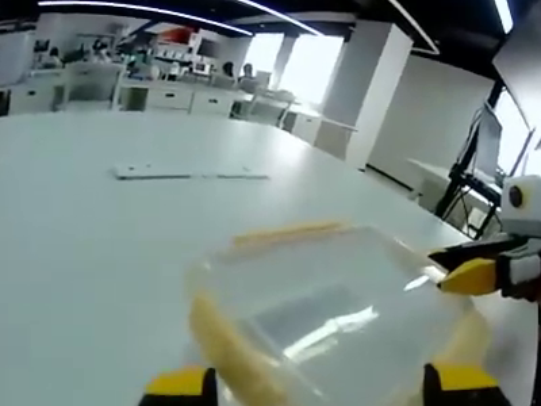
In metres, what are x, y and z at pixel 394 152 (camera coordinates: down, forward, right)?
(-0.948, 4.665, 2.154)

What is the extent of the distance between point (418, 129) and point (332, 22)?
2.817m

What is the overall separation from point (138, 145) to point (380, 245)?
529 millimetres

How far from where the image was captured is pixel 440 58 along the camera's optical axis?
390.1 centimetres

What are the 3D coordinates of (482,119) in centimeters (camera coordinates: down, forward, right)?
(-28.7, 68.2, 64.1)

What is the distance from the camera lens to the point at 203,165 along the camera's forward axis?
1.766 feet

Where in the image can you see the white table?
(27,265)

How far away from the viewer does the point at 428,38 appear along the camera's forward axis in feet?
11.482

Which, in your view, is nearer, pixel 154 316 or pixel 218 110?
pixel 154 316

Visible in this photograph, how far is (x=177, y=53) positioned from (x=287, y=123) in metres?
4.353

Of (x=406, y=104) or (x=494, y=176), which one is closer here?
(x=494, y=176)

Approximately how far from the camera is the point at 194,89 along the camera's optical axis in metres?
2.330

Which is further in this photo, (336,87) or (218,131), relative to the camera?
(336,87)

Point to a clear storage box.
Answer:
(311, 320)

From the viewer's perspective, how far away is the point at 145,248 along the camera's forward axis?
0.274m

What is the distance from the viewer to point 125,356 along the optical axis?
15.8cm

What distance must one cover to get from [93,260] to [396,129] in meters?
5.159

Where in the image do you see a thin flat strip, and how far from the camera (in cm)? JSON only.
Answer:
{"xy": [190, 173], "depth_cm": 48.4}

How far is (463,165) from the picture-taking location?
0.803 metres

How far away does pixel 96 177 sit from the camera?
38.3 centimetres
